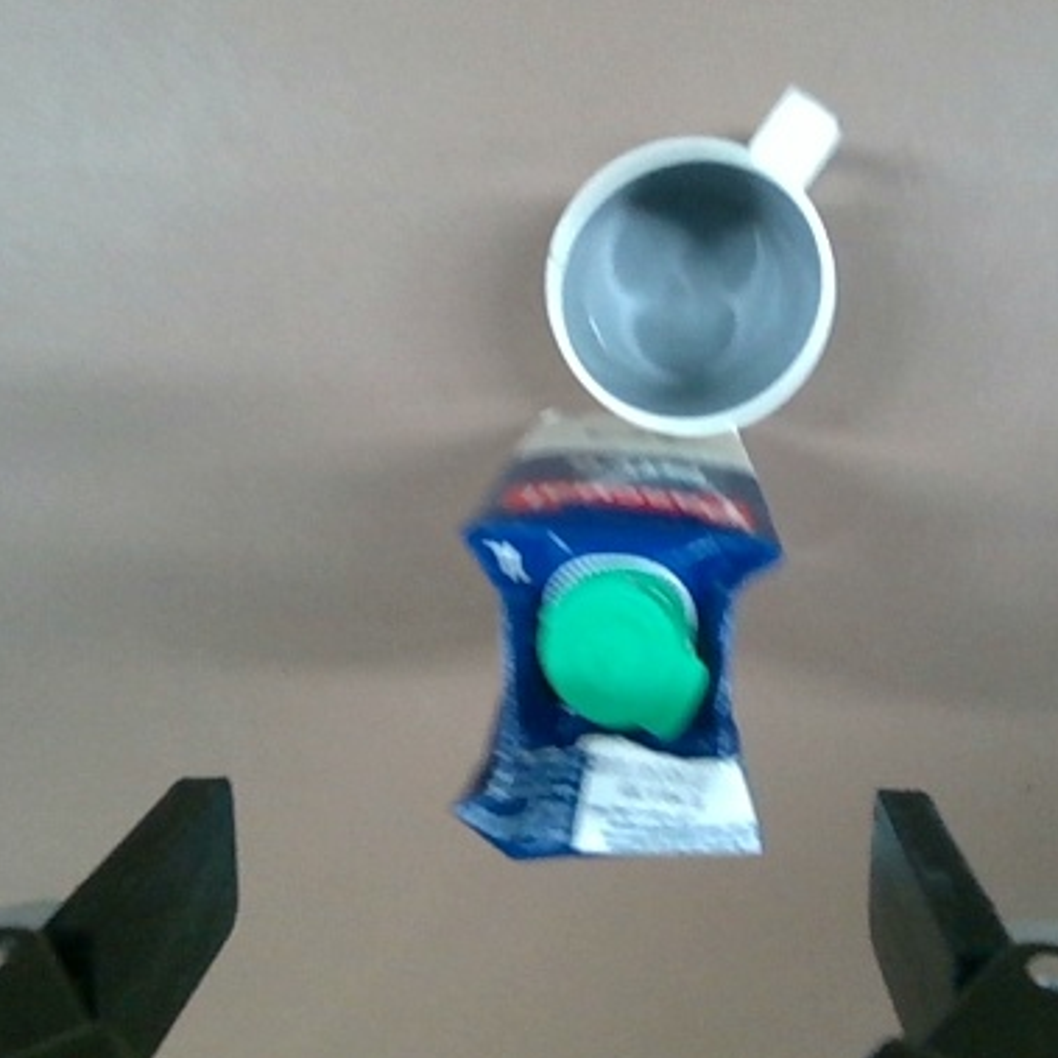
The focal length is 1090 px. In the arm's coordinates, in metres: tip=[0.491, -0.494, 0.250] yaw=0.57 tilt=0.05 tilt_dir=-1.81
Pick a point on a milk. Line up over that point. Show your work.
Milk: at (621, 674)
Spot straight below the gripper: (587, 682)
Offset right in the image ≈ 0.007 m
Offset up in the image ≈ 0.002 m
Image right, in the arm's axes = (cos(yaw), sin(yaw)) = (cos(0.57), sin(0.57)) = (0.842, 0.540)
Image up, in the arm's axes = (-sin(yaw), cos(yaw)) = (-0.540, 0.842)
Move = offset right · image right + offset up · image up = 0.007 · (0.842, 0.540) + 0.002 · (-0.540, 0.842) = (0.005, 0.005) m
Goal = tip + move = (0.491, -0.494) + (0.005, 0.005) = (0.496, -0.489) m
Distance to move = √(0.005² + 0.005²) = 0.007 m
Lined up before the move (within 0.02 m)? 0.007 < 0.02, so yes
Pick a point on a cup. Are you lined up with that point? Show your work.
Cup: at (690, 286)
Spot straight below the gripper: (587, 682)
Offset right in the image ≈ 0.028 m
Offset up in the image ≈ 0.089 m
Image right, in the arm's axes = (cos(yaw), sin(yaw)) = (cos(0.57), sin(0.57)) = (0.842, 0.540)
Image up, in the arm's axes = (-sin(yaw), cos(yaw)) = (-0.540, 0.842)
Move = offset right · image right + offset up · image up = 0.028 · (0.842, 0.540) + 0.089 · (-0.540, 0.842) = (-0.024, 0.090) m
Goal = tip + move = (0.491, -0.494) + (-0.024, 0.090) = (0.467, -0.404) m
Distance to move = √((-0.024)² + 0.090²) = 0.093 m
Lined up (within 0.02 m)? 0.093 ≥ 0.02, so no
